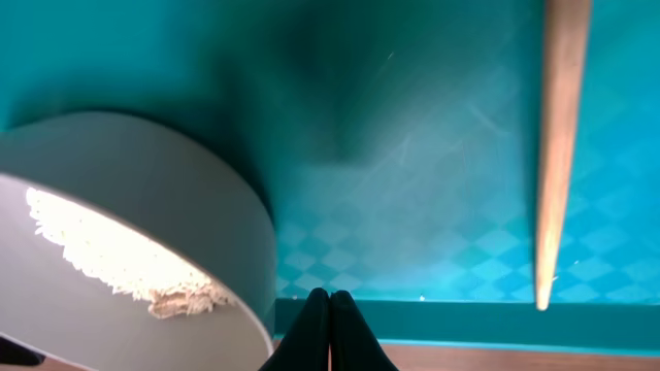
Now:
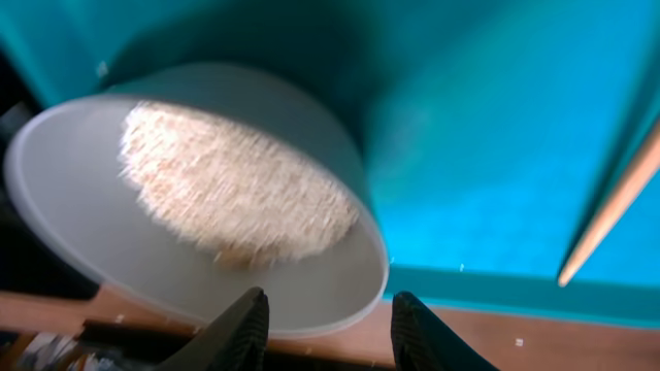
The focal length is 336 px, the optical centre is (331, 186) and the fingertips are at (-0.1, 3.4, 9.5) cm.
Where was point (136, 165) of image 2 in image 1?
[48, 227]
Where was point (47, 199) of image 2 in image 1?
out of view
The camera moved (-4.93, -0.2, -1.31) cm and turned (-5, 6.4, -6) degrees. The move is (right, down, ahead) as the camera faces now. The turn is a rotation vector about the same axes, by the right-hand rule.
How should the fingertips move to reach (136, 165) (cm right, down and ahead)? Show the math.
Match in image 1: (48, 227)
Lens distortion: small
With the camera's turn undone = (48, 227) rotated by (5, -6.4, 6) degrees = (-24, 165)
Disparity in x = -24 - 136 = -160 px
Pixels from centre = -24 - 331 = -355 px
Depth = (focal length * move right - pixels from centre * move ahead) / disparity = (336 * (-4.93) - (-355) * (-1.31)) / (-160) = (-1656.48 - 465.05) / (-160) = -2121.53 / (-160) = 13.3 cm
Right of the camera = (x - centre x) * depth / focal length = (136 - 331) * 13.3 / 336 = -7.7 cm
Down from the camera = (y - centre y) * depth / focal length = (165 - 186) * 13.3 / 336 = -0.8 cm
Offset = (right, down, depth) - fingertips = (-7.7, -0.8, 13.3) - (-0.1, 3.4, 9.5) = (-7.6, -4.2, 3.8) cm
Would the fingertips close on that exact spot? no
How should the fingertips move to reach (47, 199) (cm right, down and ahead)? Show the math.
Match in image 1: out of view, so can't triangulate
Estimated depth ≈ 10.9 cm
Right of the camera = (x - centre x) * depth / focal length = (47 - 331) * 10.9 / 336 = -9.2 cm
Down from the camera = (y - centre y) * depth / focal length = (199 - 186) * 10.9 / 336 = 0.4 cm
Offset = (right, down, depth) - fingertips = (-9.2, 0.4, 10.9) - (-0.1, 3.4, 9.5) = (-9.1, -3.0, 1.4) cm
Would the fingertips close on that exact spot? no
